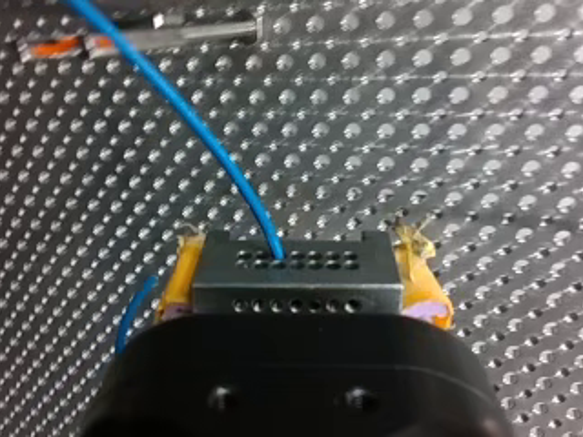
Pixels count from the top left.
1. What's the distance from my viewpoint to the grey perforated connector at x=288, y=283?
4.2 in
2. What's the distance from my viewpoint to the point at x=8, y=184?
18.3 in
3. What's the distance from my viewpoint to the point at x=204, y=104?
15.0 in
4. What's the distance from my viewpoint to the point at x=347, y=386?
2.9 in
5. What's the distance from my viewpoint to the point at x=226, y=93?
14.6 in
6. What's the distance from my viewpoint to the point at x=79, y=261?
18.5 in
